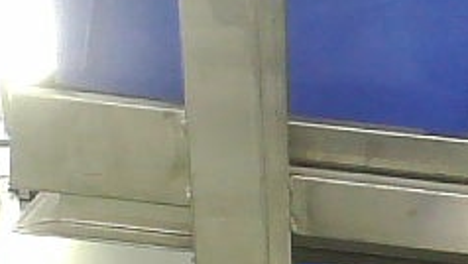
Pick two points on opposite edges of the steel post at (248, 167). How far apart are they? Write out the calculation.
Actual size ≈ 6.2 cm
Endpoints: (190, 170), (288, 165)
Size in pixels = √((288 - 190)² + (170 - 165)²) = 98 px
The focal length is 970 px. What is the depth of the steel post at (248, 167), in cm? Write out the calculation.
Depth = focal length · actual size / size in pixels = 970 · 6.2 / 98 = 61.4 cm
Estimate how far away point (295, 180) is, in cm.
61.8
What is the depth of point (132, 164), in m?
0.657
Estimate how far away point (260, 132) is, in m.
0.604
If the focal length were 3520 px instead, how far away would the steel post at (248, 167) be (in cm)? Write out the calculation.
Depth = focal length · actual size / size in pixels = 3520 · 6.2 / 98 = 222.7 cm
